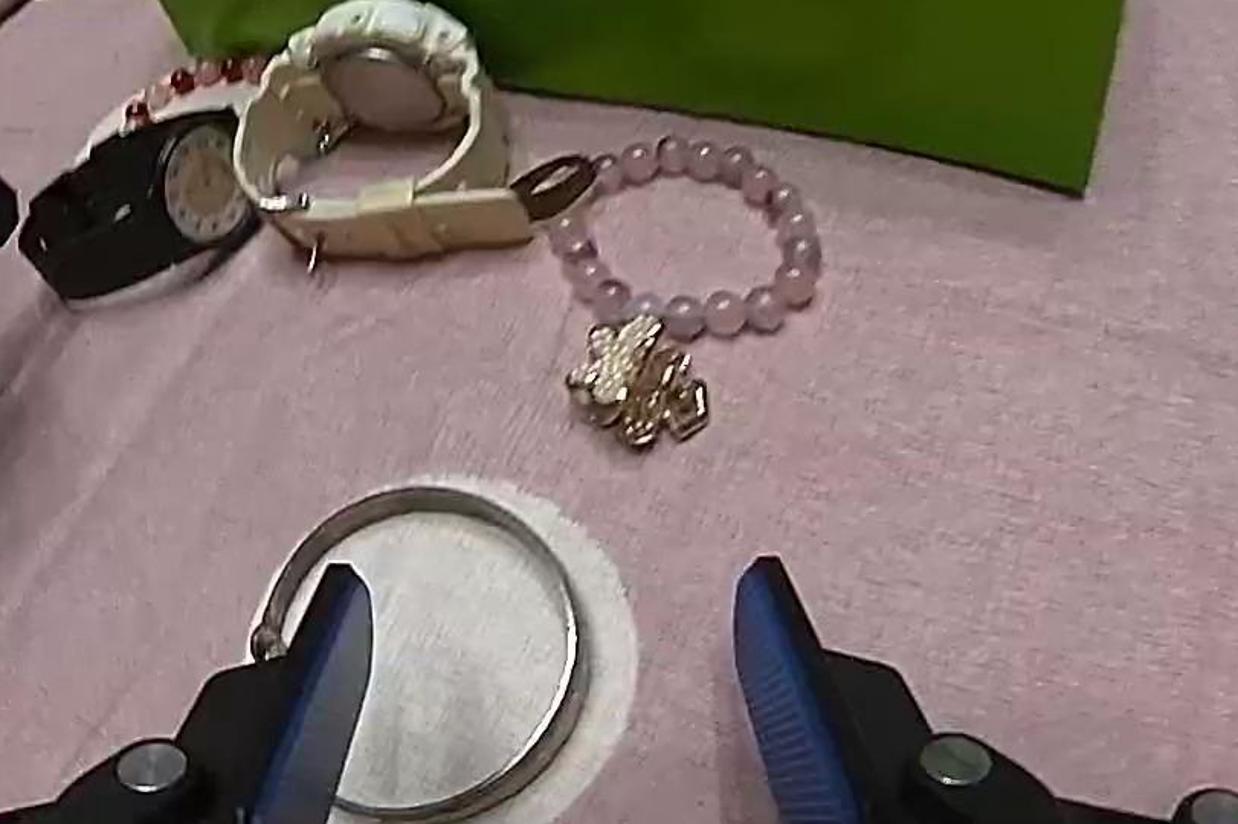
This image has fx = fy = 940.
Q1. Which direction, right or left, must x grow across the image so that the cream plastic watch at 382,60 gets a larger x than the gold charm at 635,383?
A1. left

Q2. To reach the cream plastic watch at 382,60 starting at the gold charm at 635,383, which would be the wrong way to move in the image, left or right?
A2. right

